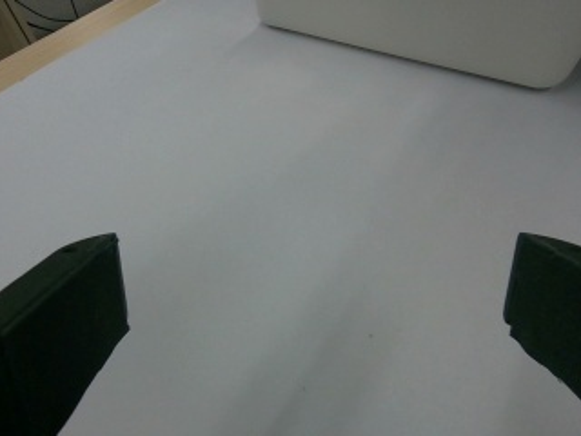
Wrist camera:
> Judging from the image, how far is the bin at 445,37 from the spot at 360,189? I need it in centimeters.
14.8 centimeters
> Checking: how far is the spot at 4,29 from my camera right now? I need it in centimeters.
148.8 centimeters
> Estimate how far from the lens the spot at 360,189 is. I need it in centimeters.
24.8 centimeters
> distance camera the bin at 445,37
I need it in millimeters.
297 millimeters
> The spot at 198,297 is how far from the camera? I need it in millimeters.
205 millimeters
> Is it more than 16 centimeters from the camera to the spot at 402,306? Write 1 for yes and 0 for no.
1
